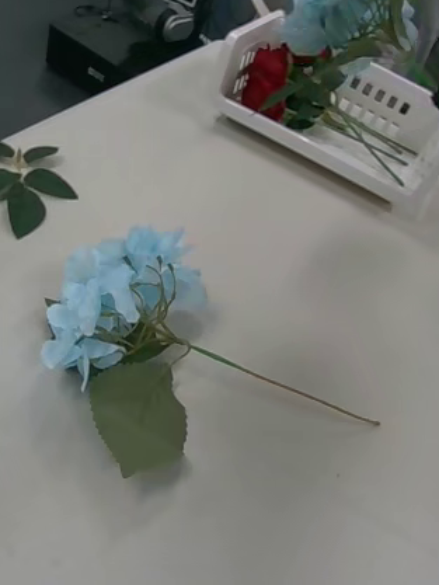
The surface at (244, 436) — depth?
About 45.1 cm from the camera.
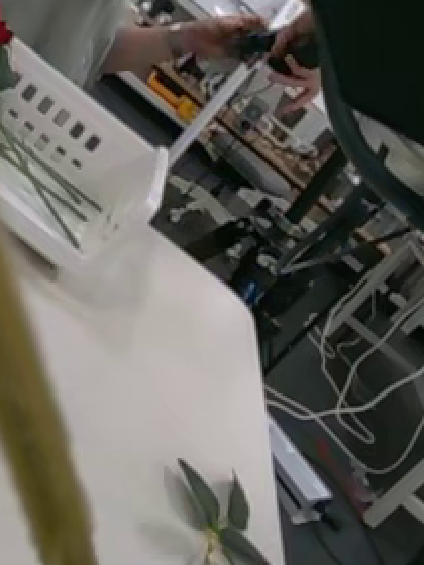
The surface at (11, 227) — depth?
About 74.1 cm from the camera.
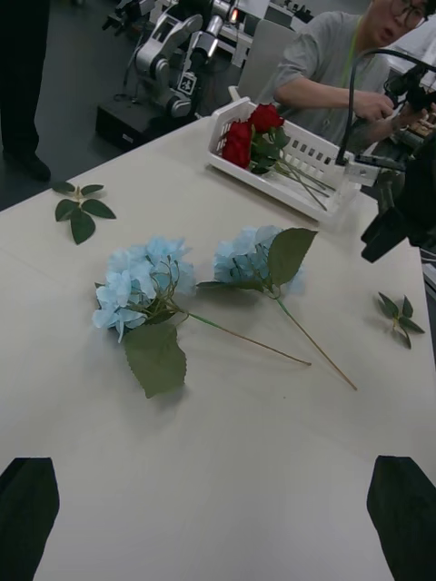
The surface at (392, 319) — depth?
About 66.9 cm from the camera.
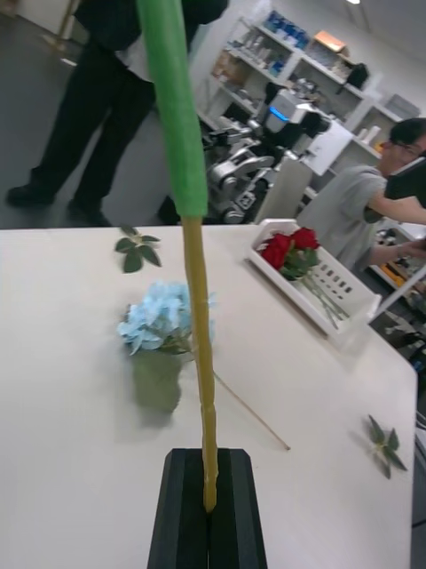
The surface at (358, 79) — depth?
About 527.6 cm from the camera.
